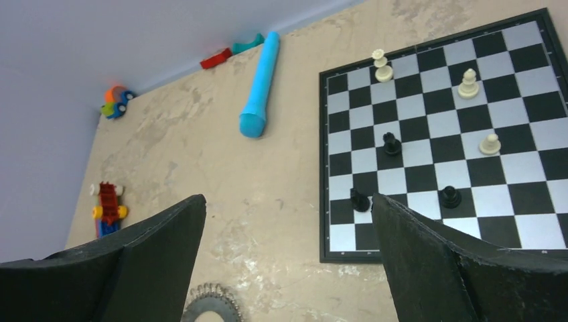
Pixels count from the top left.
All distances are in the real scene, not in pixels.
distance from pixel 229,17 to pixel 179,239: 615 mm
direct distance pixel 114,53–pixel 251,16: 365 mm
distance between pixel 459,212 and pixel 81,272: 374 mm
pixel 251,16 depth from viewpoint: 617 mm
farther from viewpoint pixel 459,212 vs pixel 114,53: pixel 114,53
nearer item, pixel 128,43 vs pixel 81,272: pixel 81,272
